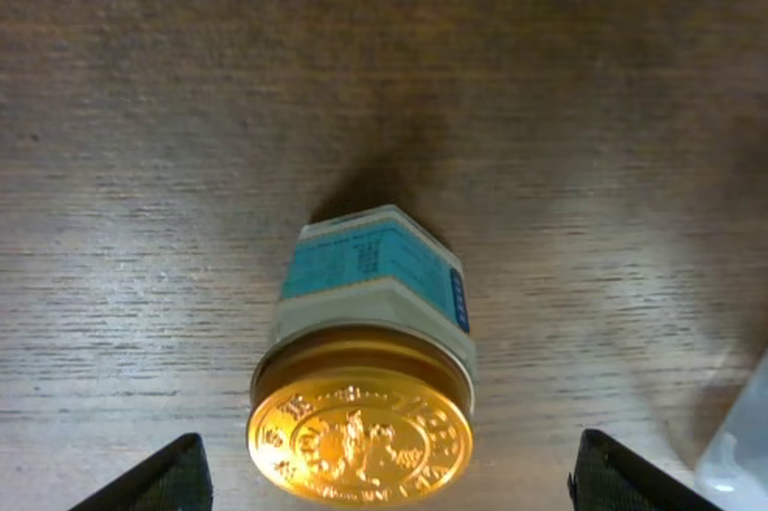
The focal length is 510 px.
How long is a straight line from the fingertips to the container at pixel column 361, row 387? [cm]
2.4 centimeters.

